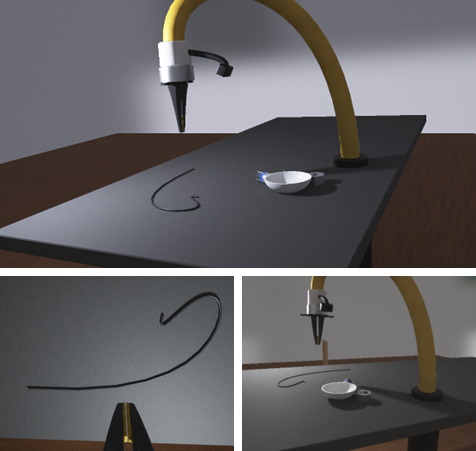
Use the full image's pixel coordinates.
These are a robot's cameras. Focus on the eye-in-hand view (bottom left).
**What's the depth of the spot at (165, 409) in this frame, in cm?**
33.9

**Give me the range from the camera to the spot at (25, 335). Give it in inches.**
10.2

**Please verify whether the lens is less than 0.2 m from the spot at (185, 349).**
Nope.

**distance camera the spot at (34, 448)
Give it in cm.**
142.8

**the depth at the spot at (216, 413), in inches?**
13.7

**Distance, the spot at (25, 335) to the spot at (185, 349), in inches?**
10.5

